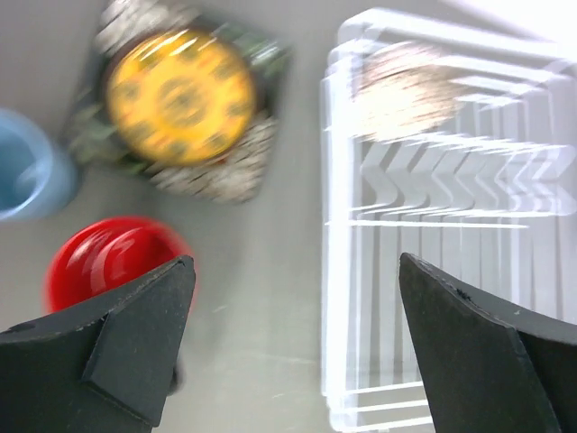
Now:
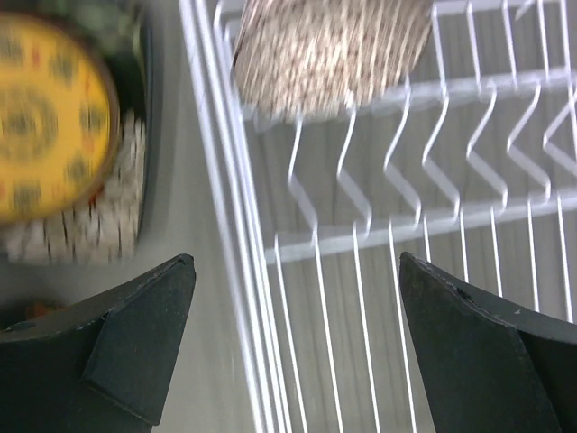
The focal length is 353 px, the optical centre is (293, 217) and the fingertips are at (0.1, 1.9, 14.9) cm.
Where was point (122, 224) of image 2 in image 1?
[245, 180]
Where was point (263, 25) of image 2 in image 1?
[374, 83]
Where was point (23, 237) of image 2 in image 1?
[171, 175]
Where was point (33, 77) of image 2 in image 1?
[201, 74]
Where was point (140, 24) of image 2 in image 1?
[283, 61]
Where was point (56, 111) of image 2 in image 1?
[210, 99]
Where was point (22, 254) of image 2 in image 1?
[167, 186]
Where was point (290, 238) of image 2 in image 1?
[366, 211]
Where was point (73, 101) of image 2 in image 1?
[224, 96]
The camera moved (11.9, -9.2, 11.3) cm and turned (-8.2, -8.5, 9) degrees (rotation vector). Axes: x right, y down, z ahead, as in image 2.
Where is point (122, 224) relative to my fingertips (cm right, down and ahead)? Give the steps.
Match in image 1: (245, 180)
Lens distortion: small
Corrected for the turn = (245, 180) rotated by (8.2, 8.5, -9) degrees = (288, 133)
Shift in x = 288 - 122 = 166 px
Pixels from centre = 288 - 293 = -5 px
Depth = (focal length × move right - pixels from centre × move ahead) / shift = (353 × 11.9 - (-5) × 11.3) / 166 = (4200.7 - (-56.5)) / 166 = 4257.2 / 166 = 25.6 cm
Right of the camera = (x - centre x) × depth / focal length = (122 - 293) × 25.6 / 353 = -12.4 cm
Down from the camera = (y - centre y) × depth / focal length = (224 - 217) × 25.6 / 353 = 0.5 cm
Offset = (right, down, depth) - fingertips = (-12.4, 0.5, 25.6) - (0.1, 1.9, 14.9) = (-12.5, -1.4, 10.7) cm
Between the fingers? no
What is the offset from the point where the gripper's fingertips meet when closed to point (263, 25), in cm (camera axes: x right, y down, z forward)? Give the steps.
Match in image 1: (374, 83)
Lens distortion: small
Corrected for the turn = (374, 83) rotated by (8.2, 8.5, -9) degrees = (410, -3)
Shift in x = 410 - 263 = 147 px
Pixels from centre = 410 - 293 = 117 px
Depth = (focal length × move right - pixels from centre × move ahead) / shift = (353 × 11.9 - 117 × 11.3) / 147 = (4200.7 - 1322.1) / 147 = 2878.6 / 147 = 19.6 cm
Right of the camera = (x - centre x) × depth / focal length = (263 - 293) × 19.6 / 353 = -1.7 cm
Down from the camera = (y - centre y) × depth / focal length = (25 - 217) × 19.6 / 353 = -10.7 cm
Offset = (right, down, depth) - fingertips = (-1.7, -10.7, 19.6) - (0.1, 1.9, 14.9) = (-1.8, -12.6, 4.7) cm
Between the fingers? no
